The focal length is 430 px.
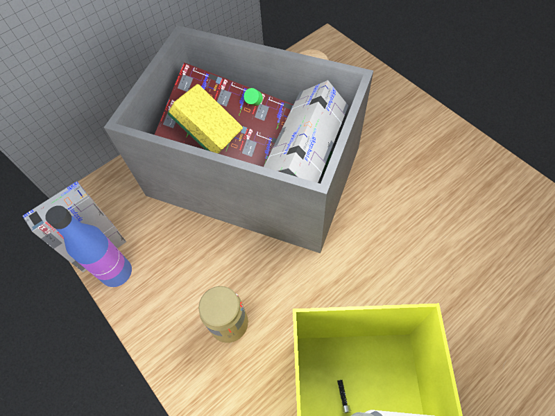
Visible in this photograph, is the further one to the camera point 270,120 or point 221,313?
point 270,120

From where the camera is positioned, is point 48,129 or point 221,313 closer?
point 221,313

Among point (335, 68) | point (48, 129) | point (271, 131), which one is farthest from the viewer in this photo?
point (48, 129)

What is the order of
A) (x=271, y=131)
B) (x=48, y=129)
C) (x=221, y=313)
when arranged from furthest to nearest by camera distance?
1. (x=48, y=129)
2. (x=271, y=131)
3. (x=221, y=313)

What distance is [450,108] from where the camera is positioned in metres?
1.947

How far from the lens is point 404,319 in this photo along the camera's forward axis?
2.134 ft

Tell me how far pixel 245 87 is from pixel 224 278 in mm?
358

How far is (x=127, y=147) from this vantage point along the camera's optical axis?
2.422 ft

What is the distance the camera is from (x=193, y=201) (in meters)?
0.832

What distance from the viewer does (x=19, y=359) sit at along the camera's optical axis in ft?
4.921

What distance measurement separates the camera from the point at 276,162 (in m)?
0.700

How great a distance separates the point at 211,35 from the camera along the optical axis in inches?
31.61

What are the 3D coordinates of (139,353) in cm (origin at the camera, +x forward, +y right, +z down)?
(74.6, -23.7, 25.1)

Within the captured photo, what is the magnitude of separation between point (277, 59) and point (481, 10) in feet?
6.452

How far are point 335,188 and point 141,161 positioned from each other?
0.343m

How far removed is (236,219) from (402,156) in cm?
37.7

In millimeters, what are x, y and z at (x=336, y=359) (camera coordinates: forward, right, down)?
(723, 98, 253)

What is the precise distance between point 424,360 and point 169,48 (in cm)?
68.6

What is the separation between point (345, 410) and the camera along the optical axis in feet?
2.206

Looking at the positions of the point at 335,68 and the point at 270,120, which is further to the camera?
the point at 270,120

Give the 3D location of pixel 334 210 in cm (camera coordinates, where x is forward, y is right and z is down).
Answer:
(81.9, 10.7, 0.5)

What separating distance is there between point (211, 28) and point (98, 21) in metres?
0.348

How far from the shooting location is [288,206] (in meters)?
0.703
